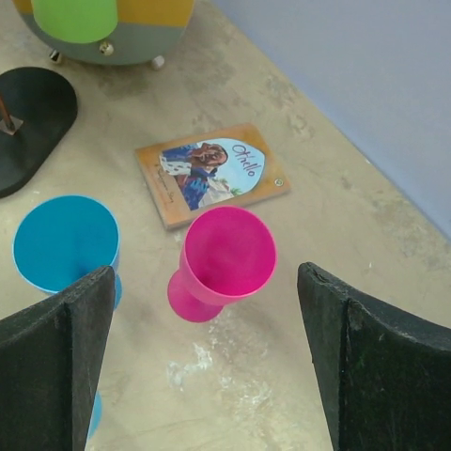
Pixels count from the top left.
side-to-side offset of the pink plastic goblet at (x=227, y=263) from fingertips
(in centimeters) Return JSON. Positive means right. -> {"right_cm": 2.5}
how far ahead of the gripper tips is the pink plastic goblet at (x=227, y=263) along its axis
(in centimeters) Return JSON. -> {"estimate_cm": 14.0}
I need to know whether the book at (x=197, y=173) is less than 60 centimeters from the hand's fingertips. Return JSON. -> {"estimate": true}
